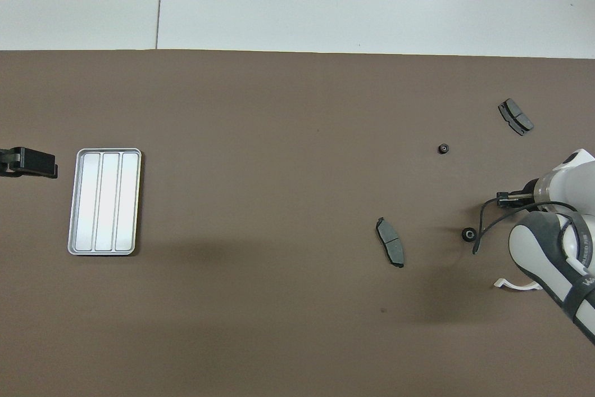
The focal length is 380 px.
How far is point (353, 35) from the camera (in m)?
0.939
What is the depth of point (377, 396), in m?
0.824
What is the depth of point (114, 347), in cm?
81.9
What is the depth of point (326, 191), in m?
0.886
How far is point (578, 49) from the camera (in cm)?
93.6
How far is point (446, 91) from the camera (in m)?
0.923
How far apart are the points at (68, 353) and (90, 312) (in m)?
0.095
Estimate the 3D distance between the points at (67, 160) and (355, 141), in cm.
66.8
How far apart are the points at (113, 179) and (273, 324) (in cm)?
49.2
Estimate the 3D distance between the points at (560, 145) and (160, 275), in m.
0.961
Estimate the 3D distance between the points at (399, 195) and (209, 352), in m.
0.543
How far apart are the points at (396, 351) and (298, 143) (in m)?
0.513
